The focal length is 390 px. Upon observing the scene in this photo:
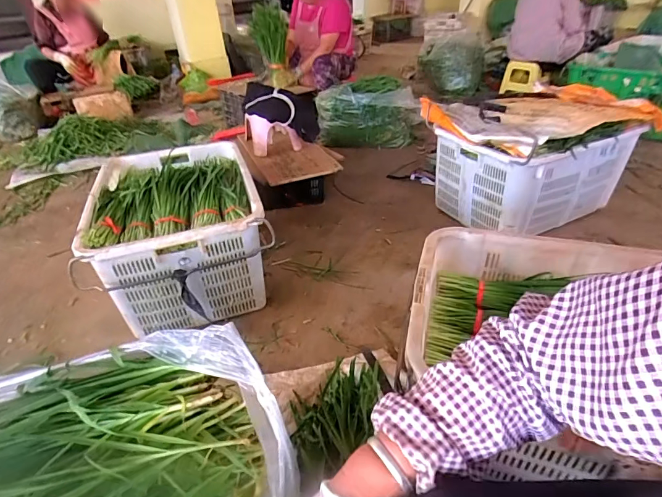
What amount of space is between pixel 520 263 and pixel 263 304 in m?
0.74

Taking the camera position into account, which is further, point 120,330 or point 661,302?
point 120,330

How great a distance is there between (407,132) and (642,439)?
2415 millimetres

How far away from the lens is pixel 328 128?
2.43 metres

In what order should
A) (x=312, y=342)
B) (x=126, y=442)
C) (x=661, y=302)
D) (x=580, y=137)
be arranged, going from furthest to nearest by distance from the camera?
(x=580, y=137) → (x=312, y=342) → (x=126, y=442) → (x=661, y=302)

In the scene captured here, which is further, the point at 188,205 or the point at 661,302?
the point at 188,205

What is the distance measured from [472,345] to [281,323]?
864 mm

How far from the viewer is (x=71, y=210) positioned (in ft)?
6.70

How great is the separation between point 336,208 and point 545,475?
152.6 cm

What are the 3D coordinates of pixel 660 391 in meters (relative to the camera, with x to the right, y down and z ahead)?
(0.200, 0.086, 0.239)

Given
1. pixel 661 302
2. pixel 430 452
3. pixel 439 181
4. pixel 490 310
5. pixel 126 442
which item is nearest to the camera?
pixel 661 302

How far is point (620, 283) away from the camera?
0.28 m

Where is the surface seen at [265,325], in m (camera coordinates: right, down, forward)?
(-0.200, 0.234, 1.207)

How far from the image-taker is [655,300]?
0.803 feet

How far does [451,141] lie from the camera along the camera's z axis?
151.6 cm

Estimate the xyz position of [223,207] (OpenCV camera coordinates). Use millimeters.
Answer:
(-314, -119, 1148)

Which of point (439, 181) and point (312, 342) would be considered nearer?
point (312, 342)

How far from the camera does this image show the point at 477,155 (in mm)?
1400

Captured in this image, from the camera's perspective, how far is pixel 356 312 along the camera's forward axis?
124.7 centimetres

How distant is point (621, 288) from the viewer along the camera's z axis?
279 millimetres

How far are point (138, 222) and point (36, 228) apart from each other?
1211mm

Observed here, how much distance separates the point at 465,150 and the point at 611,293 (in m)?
1.26

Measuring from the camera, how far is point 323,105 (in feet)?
7.88
